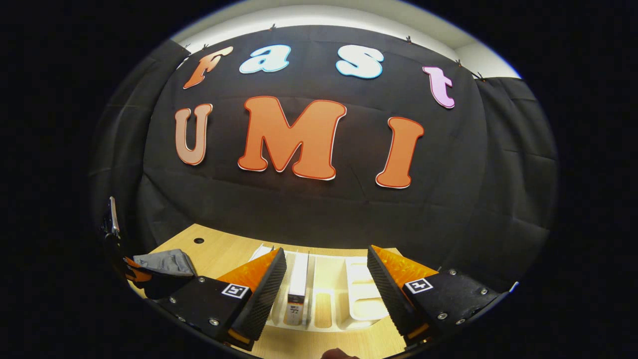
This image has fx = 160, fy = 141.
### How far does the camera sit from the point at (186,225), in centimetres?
~65.5 cm.

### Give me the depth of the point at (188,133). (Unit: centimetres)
~49.6 cm.

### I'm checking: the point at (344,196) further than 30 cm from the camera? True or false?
True.

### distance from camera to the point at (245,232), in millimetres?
~677 mm.

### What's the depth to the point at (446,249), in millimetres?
~744 mm.

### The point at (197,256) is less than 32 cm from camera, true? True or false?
False.

